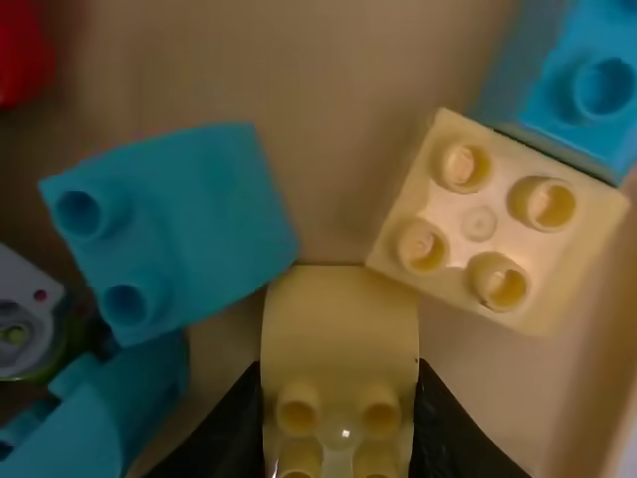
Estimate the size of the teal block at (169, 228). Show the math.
True size ≈ 4.0 cm
Endpoints: (78, 266), (274, 186)
Size in the image = √((274 - 78)² + (266 - 186)²) = 212 px
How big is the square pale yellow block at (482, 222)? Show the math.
True size ≈ 3.8 cm
Endpoints: (403, 185), (585, 272)
Size in the image = √((585 - 403)² + (272 - 185)²) = 202 px
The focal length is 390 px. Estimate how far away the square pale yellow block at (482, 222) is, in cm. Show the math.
Distance = focal length · true size / size in the image = 390 · 3.8 / 202 = 7.3 cm
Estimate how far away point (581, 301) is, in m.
0.093
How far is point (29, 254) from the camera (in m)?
0.099
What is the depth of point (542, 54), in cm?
6.2
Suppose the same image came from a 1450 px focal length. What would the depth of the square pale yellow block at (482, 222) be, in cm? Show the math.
Distance = focal length · true size / size in the image = 1450 · 3.8 / 202 = 27.3 cm
